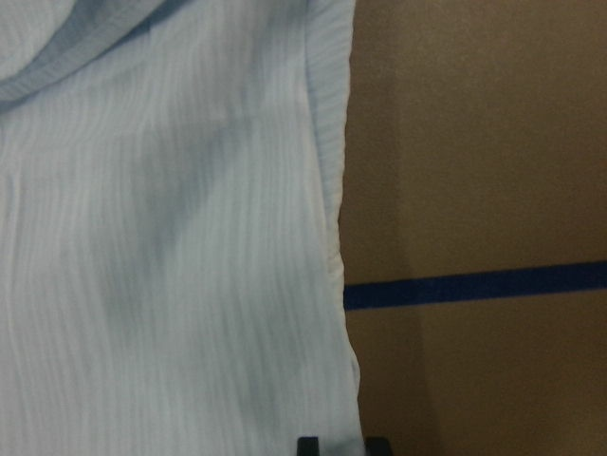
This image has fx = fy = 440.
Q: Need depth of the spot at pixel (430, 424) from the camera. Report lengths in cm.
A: 16.3cm
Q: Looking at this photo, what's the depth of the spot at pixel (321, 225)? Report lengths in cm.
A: 16.0cm
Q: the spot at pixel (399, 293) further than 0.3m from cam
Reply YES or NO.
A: NO
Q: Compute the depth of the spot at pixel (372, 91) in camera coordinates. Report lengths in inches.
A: 6.5in
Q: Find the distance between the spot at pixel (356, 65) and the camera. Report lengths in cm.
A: 16.5cm
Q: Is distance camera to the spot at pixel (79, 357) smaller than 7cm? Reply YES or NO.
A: NO
